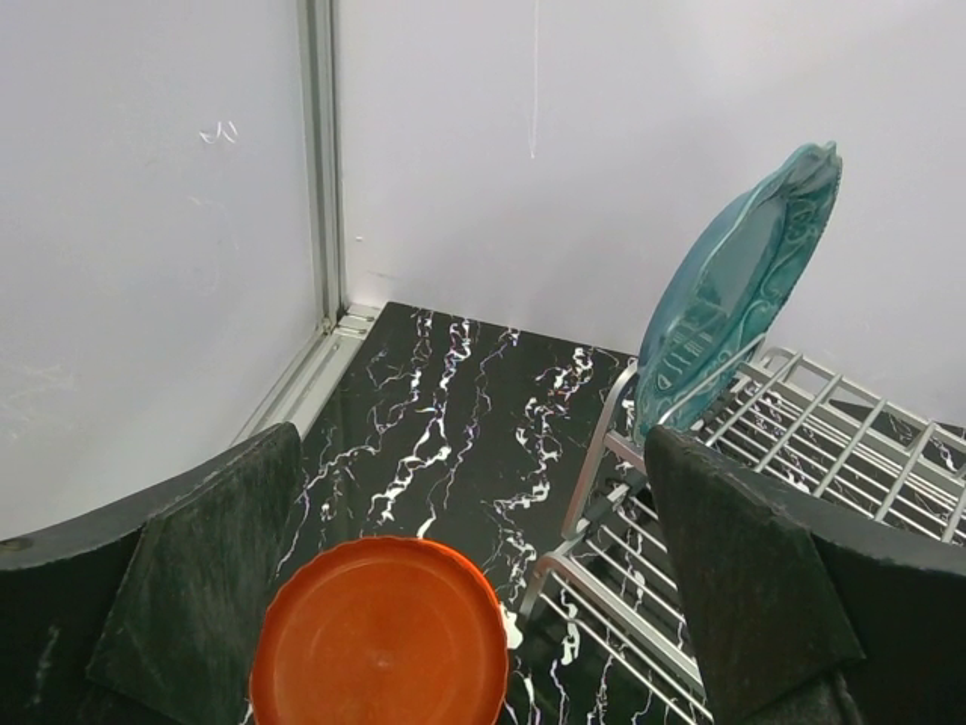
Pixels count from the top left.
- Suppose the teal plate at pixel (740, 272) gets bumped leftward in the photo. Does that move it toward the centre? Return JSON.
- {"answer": "yes"}
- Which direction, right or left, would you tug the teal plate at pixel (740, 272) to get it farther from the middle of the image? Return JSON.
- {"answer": "right"}
